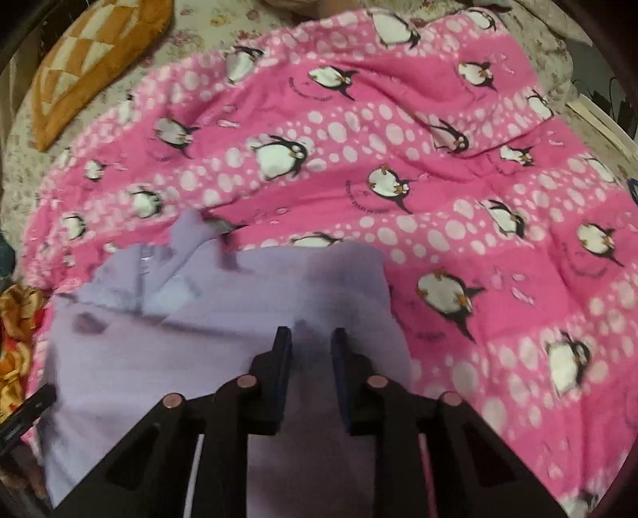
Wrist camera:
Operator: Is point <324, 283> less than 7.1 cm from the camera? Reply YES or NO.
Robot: NO
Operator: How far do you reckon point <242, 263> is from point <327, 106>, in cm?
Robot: around 17.1 cm
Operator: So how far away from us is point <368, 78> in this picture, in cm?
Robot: around 18.2 cm
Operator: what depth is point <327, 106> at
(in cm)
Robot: around 20.0 cm
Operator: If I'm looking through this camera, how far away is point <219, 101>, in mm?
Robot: around 208 mm
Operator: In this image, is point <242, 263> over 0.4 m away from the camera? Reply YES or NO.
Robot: NO
